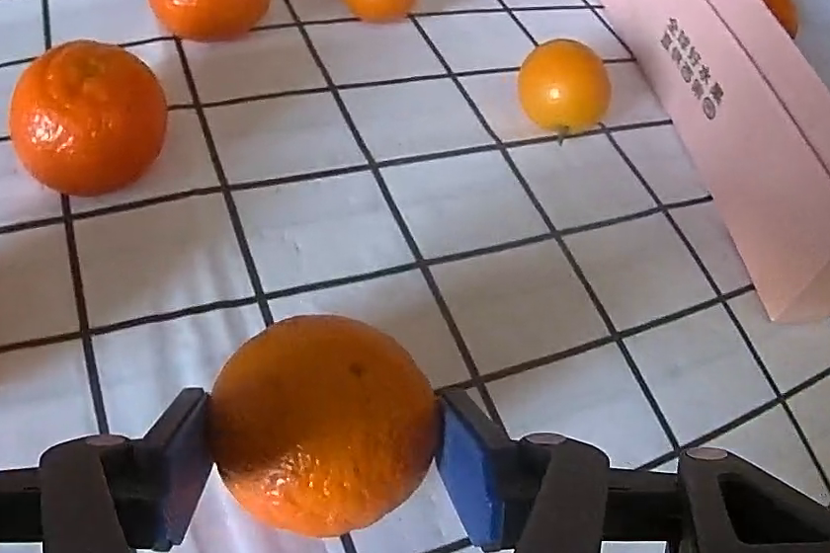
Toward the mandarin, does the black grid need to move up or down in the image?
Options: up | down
down
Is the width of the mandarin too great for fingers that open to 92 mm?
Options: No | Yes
No
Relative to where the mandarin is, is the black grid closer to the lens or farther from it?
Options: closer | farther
farther
